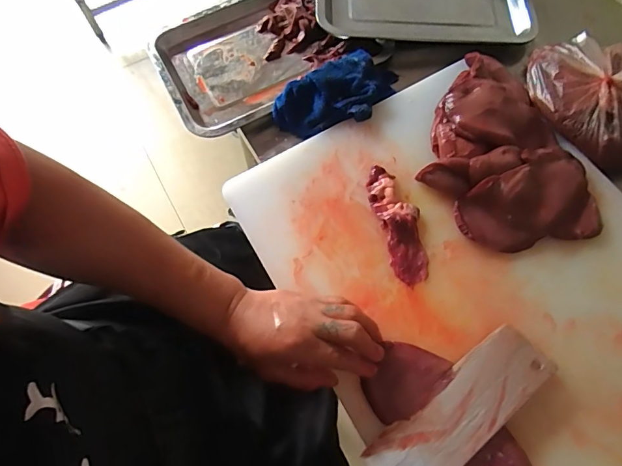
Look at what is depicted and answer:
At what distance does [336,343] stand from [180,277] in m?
0.156

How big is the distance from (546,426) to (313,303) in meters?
0.249

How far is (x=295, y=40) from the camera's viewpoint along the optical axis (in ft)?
2.008

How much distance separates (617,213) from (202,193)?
3.851 feet

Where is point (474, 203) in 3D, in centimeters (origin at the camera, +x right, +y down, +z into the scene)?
(18.3, -3.3, 48.1)

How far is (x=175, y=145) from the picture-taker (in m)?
1.503

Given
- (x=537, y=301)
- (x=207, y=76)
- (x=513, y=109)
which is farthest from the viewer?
(x=207, y=76)

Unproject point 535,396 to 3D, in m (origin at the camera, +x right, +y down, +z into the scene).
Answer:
(0.219, 0.159, 0.420)

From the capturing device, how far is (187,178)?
4.774 ft

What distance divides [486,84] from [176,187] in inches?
46.20

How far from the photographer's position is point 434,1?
63.1 cm

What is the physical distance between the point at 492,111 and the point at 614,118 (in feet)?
0.462

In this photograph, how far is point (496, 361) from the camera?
16.71 inches

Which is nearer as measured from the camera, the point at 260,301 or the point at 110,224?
the point at 110,224

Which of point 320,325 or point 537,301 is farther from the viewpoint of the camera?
point 537,301

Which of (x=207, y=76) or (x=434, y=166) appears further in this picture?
(x=207, y=76)

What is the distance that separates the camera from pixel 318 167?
52.7 cm

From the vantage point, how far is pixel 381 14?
2.013 ft

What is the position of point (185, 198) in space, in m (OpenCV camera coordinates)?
(-0.416, -0.116, 1.449)

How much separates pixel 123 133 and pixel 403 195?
5.565 feet

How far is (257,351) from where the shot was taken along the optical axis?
400mm

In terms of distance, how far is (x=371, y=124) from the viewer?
54.4cm

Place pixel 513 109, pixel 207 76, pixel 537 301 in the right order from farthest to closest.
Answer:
1. pixel 207 76
2. pixel 513 109
3. pixel 537 301
